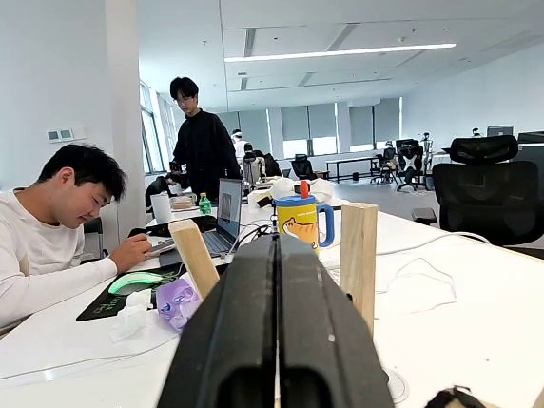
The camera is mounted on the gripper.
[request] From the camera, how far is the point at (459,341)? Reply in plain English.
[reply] It's roughly 37.2 centimeters from the lens.
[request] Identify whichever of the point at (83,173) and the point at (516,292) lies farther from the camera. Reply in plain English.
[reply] That's the point at (83,173).
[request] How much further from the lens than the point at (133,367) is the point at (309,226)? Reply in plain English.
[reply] by 20.4 centimeters
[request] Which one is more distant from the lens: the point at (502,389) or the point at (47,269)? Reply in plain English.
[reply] The point at (47,269) lies farther out.
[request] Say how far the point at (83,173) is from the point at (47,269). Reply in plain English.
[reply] Approximately 28.3 centimeters.
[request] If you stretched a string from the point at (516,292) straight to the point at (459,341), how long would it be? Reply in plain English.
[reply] Around 19.1 centimeters, point to point.
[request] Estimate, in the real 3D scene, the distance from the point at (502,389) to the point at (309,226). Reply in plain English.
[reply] About 37.4 centimeters apart.
